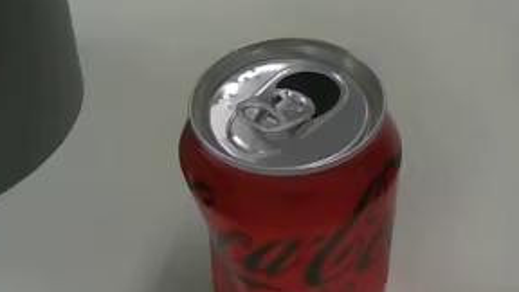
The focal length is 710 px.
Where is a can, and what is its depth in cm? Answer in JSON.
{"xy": [294, 213], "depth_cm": 18.6}
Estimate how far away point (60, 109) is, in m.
0.358
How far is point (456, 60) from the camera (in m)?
0.408
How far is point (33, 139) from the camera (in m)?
0.345
